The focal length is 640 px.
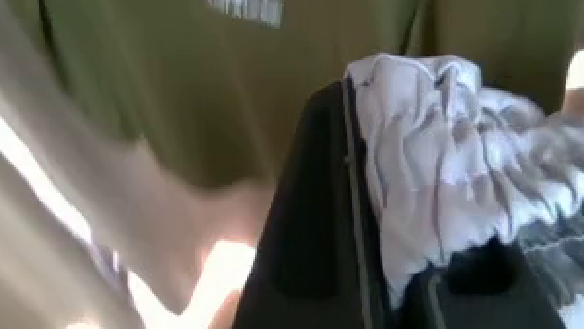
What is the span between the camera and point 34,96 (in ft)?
2.136

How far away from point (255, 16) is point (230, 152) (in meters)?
0.229

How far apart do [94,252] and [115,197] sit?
0.092 meters

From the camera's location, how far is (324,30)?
39.4cm

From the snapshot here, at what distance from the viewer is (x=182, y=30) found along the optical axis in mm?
482

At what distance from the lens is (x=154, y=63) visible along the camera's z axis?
536mm

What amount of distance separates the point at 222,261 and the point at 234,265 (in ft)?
0.070

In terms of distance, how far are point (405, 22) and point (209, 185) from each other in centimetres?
37.9

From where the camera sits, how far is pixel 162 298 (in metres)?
1.009

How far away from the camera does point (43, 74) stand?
643 mm

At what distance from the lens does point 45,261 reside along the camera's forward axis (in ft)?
2.703

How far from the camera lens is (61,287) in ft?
2.887

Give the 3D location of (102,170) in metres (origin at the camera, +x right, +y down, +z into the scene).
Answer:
(-0.227, 0.005, 0.776)

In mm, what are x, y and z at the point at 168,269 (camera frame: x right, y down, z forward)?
(-186, 156, 983)

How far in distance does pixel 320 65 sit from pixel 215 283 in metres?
0.729

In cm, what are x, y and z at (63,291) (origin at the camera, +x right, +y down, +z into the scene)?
(-31.0, 17.0, 89.1)

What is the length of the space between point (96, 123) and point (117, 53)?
0.179 meters

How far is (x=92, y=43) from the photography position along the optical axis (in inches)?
22.70
